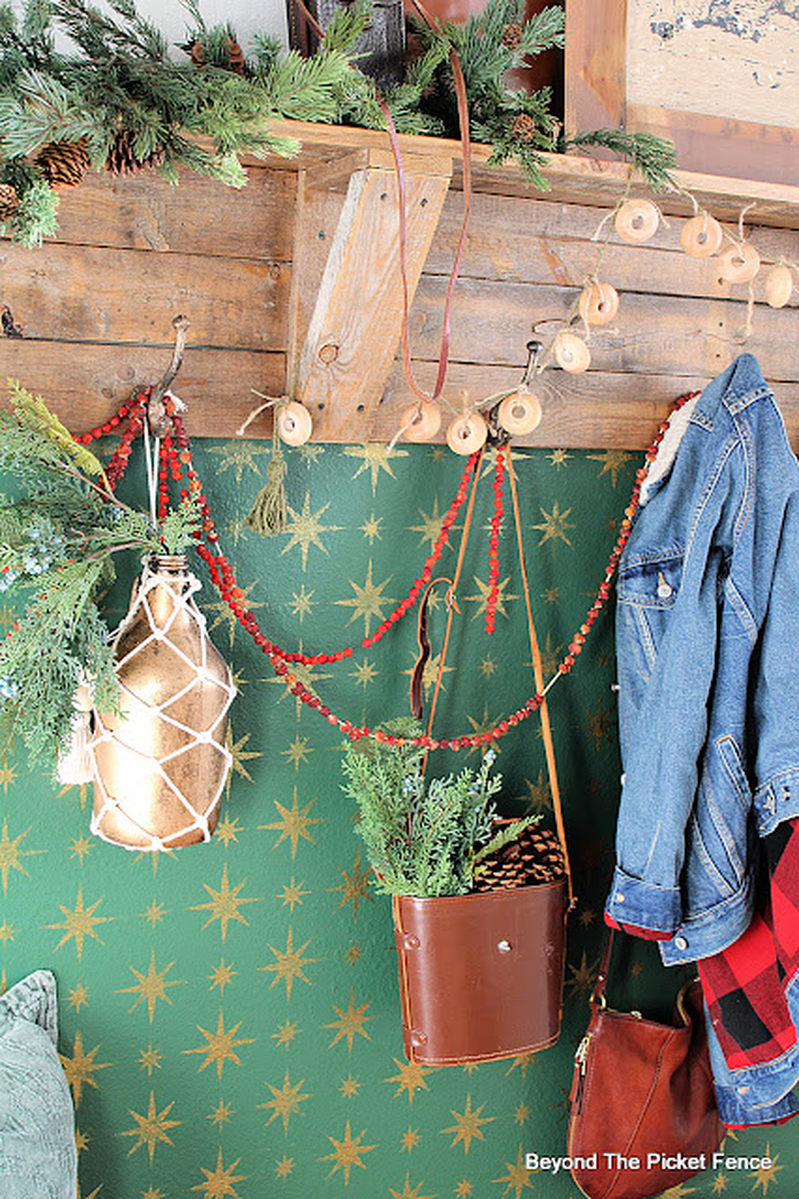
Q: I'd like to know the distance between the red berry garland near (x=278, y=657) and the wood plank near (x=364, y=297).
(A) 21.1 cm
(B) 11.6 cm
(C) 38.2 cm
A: C
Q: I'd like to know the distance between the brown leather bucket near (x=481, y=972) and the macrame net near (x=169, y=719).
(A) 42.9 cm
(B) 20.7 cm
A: A
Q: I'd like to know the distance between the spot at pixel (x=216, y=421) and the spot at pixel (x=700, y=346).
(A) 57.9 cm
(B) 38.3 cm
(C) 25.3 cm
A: A
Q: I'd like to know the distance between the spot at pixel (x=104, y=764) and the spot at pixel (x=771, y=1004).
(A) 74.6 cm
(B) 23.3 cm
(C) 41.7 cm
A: A
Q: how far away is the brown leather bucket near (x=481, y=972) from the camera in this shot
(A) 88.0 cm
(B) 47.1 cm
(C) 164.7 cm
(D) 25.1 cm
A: C
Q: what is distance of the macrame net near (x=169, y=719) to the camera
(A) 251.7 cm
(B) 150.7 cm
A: B
